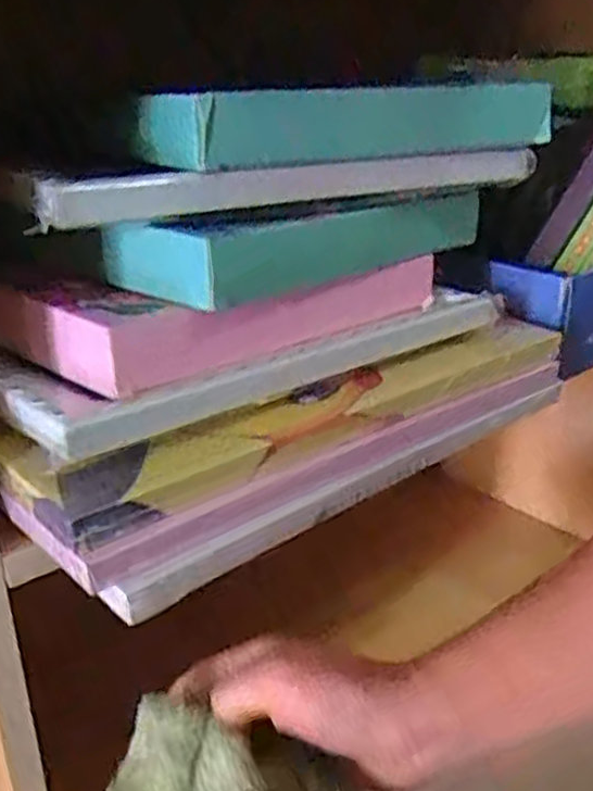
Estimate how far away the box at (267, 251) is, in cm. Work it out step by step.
Opposite edges: (103, 274), (476, 236)
Actual size ≈ 17.8 cm
Apparent size = √((476 - 103)² + (274 - 236)²) = 375 px
Focal length ≈ 810 px
Distance = focal length × actual size / apparent size = 810 × 17.8 / 375 = 38.4 cm
